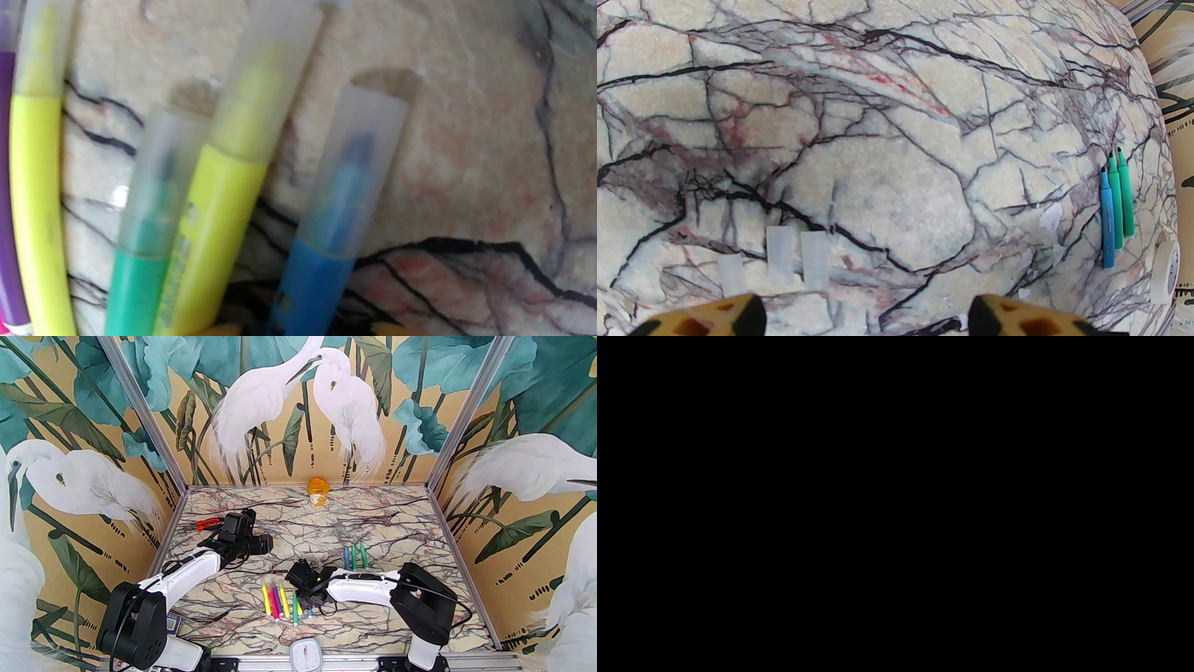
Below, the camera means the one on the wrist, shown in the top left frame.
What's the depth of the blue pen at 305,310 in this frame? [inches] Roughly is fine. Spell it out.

Three inches.

